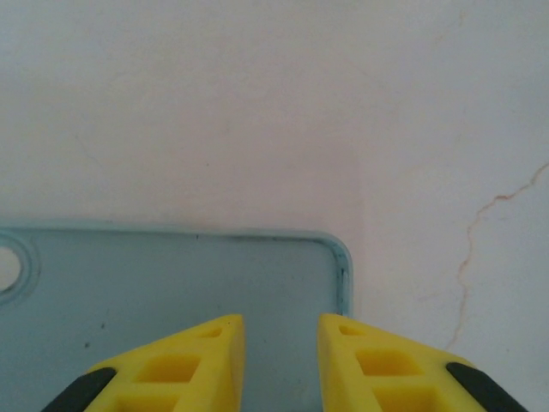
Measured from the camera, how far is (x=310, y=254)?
0.130 m

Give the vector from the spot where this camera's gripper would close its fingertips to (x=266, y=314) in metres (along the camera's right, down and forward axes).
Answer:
(-0.005, 0.005, 0.029)

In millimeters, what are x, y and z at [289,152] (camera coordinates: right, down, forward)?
(6, -21, 134)

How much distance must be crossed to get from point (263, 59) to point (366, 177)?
0.064 meters

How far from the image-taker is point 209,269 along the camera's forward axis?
0.119 meters

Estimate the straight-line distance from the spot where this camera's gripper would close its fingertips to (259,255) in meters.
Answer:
0.036

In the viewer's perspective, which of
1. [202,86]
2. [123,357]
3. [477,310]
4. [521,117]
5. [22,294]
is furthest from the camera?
[521,117]

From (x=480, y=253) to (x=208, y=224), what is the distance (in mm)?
124

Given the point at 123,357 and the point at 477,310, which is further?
the point at 477,310

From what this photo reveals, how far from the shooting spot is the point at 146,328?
111 millimetres

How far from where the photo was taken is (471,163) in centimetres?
15.9

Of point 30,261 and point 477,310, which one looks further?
point 477,310

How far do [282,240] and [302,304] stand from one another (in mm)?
25

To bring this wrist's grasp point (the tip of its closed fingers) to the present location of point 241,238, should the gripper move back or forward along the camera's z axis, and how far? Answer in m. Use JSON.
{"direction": "forward", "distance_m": 0.029}

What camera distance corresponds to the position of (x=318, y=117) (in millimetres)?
139

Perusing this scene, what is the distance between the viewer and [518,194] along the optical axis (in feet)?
0.541

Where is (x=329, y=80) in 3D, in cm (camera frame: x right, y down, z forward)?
(2.3, -5.3, 14.2)

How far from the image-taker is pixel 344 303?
131 millimetres

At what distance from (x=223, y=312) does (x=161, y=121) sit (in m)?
0.071

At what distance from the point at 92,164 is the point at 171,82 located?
4.1 cm

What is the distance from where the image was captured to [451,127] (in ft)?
0.517

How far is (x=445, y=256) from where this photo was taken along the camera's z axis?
0.489 ft

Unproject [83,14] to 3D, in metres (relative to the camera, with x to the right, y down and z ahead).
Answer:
(-0.068, -0.067, 0.118)

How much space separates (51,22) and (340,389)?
142 mm

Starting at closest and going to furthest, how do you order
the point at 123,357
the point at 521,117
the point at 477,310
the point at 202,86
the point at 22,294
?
the point at 123,357 → the point at 22,294 → the point at 202,86 → the point at 477,310 → the point at 521,117

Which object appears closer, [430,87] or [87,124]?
[87,124]

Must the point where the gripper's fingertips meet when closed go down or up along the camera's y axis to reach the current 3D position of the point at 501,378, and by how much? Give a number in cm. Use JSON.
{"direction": "down", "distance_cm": 4.3}
